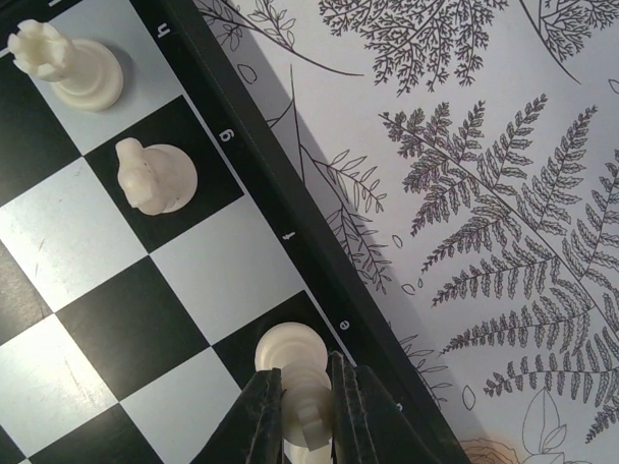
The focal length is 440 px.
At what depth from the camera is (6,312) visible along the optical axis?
0.119 metres

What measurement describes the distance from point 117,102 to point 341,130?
6.5 centimetres

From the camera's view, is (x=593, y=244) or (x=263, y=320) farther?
(x=593, y=244)

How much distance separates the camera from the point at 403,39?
5.38 inches

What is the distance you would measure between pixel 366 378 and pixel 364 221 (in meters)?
0.066

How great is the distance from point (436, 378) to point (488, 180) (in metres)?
0.069

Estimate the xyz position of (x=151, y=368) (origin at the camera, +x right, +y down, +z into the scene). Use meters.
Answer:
(-0.046, 0.039, 0.124)

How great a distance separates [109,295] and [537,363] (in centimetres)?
14.3

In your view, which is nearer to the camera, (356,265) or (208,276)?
(208,276)

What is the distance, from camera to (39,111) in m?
0.114

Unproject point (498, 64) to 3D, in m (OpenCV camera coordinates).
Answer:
(0.060, -0.053, 0.140)

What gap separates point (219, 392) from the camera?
0.416 ft

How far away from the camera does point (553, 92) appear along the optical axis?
14.3cm

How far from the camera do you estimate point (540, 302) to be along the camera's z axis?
151 mm

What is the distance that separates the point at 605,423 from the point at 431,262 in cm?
9.2

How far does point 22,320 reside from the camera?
120 millimetres

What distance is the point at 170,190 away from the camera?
10.5 centimetres

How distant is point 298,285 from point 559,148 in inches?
3.86

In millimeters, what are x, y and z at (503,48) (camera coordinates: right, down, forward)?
(62, -58, 140)

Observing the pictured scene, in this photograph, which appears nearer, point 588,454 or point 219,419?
point 219,419

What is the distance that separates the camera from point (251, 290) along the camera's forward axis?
0.407 feet
